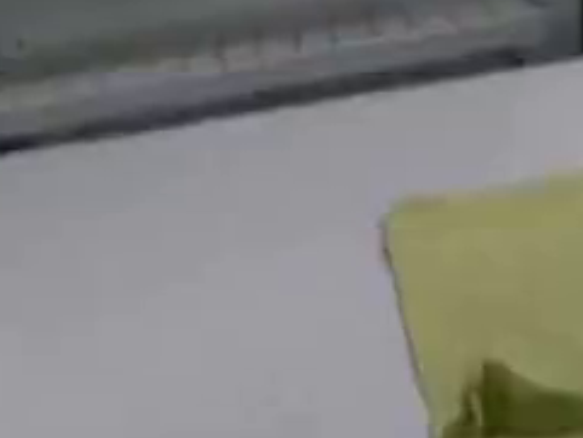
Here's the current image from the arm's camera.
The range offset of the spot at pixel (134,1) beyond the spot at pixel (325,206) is 0.95 m.
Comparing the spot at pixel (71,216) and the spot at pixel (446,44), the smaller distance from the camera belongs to the spot at pixel (71,216).
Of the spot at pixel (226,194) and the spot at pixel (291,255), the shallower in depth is the spot at pixel (291,255).
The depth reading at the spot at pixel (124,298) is 0.45 m.
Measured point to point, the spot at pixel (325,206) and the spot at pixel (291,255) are 0.06 m apart.
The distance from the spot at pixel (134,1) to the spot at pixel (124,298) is 1.10 m.
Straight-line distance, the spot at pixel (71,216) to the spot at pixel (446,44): 0.69 m.
